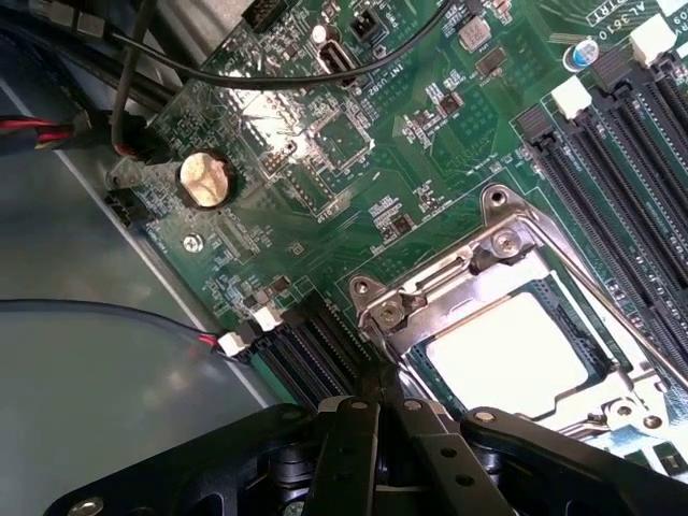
1. depth from camera for the spot at (435, 460)
Close to 8.3 centimetres.
2. How much extra distance from the camera does the spot at (303, 172) have compared with the spot at (632, 25)?
Approximately 3.7 centimetres.
3. How far away from the viewer does the spot at (454, 472) sit?
Roughly 7.9 centimetres from the viewpoint.
4. i need the depth for the spot at (196, 434)
About 14.8 centimetres.
5. distance the spot at (135, 144) and the spot at (435, 460)
I get 13.6 centimetres.
6. Given 20 centimetres, is the spot at (135, 144) nearer the camera than that? (Y/N)
Y
